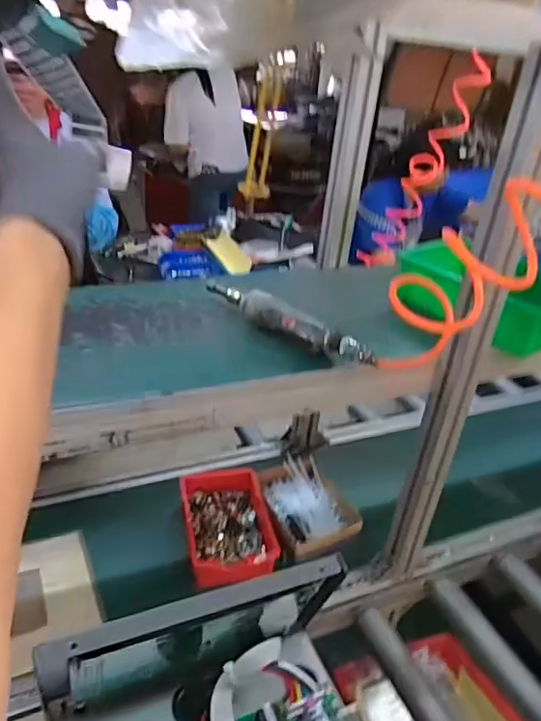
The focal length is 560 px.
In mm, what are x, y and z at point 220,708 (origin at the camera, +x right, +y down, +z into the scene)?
(-38, 265, 423)

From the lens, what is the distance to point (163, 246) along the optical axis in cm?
202.7

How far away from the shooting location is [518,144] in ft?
1.881

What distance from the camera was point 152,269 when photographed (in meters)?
1.888

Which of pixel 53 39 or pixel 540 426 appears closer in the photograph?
pixel 53 39

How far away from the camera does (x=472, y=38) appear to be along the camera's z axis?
1797 mm

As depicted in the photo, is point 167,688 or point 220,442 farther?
point 220,442

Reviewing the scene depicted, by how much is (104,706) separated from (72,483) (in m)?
0.613

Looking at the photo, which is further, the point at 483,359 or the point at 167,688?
the point at 483,359

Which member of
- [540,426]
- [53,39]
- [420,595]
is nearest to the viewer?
[53,39]

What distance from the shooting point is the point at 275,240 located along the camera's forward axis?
1892 millimetres

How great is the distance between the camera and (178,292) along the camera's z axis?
82.1 centimetres

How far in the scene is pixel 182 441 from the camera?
3.540 feet

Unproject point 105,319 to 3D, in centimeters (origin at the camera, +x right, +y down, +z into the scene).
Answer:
(-21.0, -5.2, 70.8)

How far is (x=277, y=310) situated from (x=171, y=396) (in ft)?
0.558

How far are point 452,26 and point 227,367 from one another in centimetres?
175.8

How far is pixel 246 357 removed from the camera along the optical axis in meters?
0.688

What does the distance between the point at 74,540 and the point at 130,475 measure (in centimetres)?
18.7

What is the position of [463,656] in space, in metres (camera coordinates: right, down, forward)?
(0.347, 0.533, 1.000)

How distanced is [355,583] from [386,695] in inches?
7.09

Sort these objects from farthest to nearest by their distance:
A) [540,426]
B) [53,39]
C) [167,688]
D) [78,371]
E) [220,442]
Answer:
[540,426]
[220,442]
[78,371]
[167,688]
[53,39]

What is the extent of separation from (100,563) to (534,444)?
145.8 centimetres

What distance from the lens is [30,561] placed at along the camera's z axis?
2.813 ft
